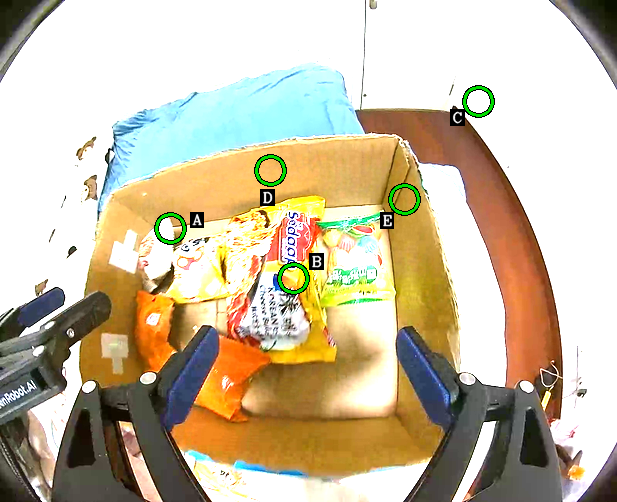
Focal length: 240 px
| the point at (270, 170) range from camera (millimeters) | 232 |
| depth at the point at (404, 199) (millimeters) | 214 |
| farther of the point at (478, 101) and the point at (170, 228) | point at (478, 101) |
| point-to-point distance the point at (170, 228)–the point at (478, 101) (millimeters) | 1813 |
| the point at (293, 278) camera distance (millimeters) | 233 |
